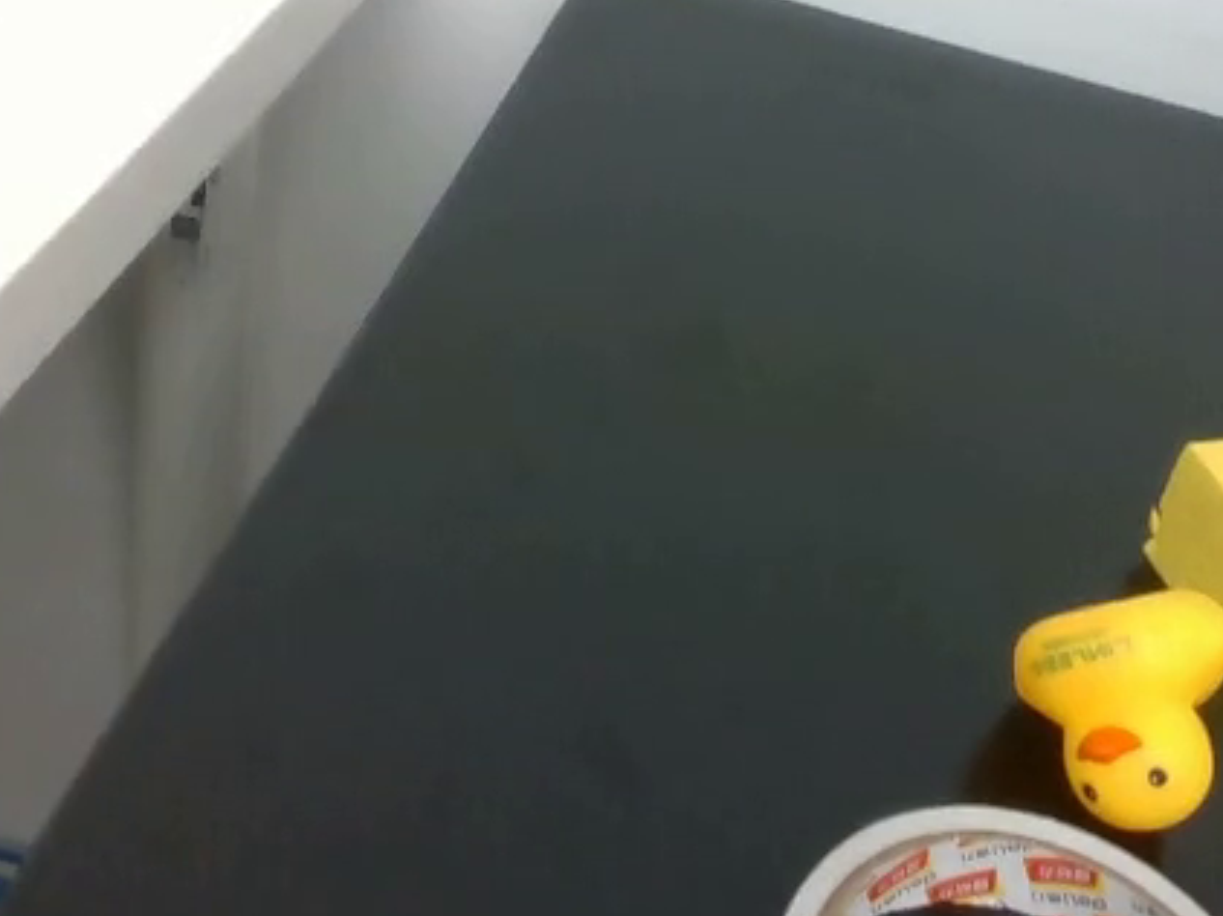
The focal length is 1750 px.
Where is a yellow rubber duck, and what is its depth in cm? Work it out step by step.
Pixel: (1123, 671)
Opposite edges: (1113, 601), (1166, 827)
Size in pixels = sqrt((1166 - 1113)**2 + (827 - 601)**2) = 232 px
True size ~ 4.6 cm
Depth = focal length * true size / size in pixels = 1750 * 4.6 / 232 = 34.7 cm
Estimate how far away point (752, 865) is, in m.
0.328
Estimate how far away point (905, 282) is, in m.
0.518
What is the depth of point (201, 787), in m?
0.315
